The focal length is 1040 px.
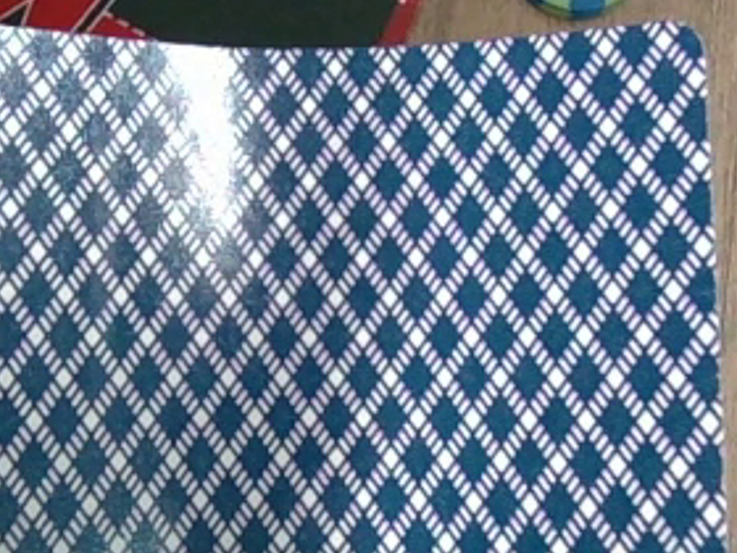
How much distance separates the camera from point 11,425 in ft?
0.24

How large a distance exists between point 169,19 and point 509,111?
11.92 inches

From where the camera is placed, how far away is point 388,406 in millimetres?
76

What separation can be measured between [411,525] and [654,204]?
3.0 cm

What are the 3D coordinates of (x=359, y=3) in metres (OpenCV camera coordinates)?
(-0.004, -0.093, 0.349)

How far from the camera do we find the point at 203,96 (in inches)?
3.08

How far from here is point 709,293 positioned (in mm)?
78

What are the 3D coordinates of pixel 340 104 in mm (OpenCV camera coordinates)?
(-2, -13, 78)

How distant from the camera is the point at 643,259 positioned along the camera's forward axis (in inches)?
3.07

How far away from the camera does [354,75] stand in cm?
7.9

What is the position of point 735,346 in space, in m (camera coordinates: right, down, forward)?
(0.106, 0.020, 0.307)

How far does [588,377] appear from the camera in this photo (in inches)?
3.01

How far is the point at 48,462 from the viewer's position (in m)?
0.07

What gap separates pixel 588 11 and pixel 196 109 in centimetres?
27.7

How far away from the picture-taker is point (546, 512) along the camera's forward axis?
2.96 inches
